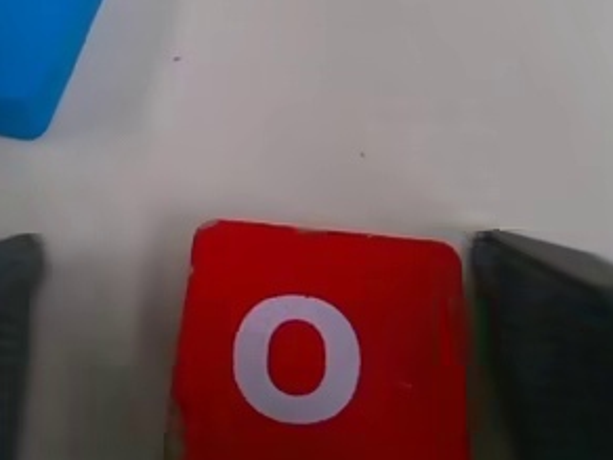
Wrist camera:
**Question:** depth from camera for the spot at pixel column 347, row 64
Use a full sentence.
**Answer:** The estimated depth of the spot at pixel column 347, row 64 from the camera is 12.0 centimeters.

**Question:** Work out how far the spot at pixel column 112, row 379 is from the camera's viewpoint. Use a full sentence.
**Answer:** The distance between the camera and the spot at pixel column 112, row 379 comes out to 9.5 centimeters.

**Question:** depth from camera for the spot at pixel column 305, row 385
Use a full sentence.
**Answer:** The spot at pixel column 305, row 385 has a depth from the camera of 8.9 centimeters.

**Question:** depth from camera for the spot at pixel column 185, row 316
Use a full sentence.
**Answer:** The distance between the lens and the spot at pixel column 185, row 316 is 9.0 centimeters.

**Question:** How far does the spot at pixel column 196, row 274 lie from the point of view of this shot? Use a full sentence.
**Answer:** The distance from the camera to the spot at pixel column 196, row 274 is 9.3 centimeters.

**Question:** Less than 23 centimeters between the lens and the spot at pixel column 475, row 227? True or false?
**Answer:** true

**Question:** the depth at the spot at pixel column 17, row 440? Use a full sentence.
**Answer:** The spot at pixel column 17, row 440 sits 8.7 centimeters from the camera.

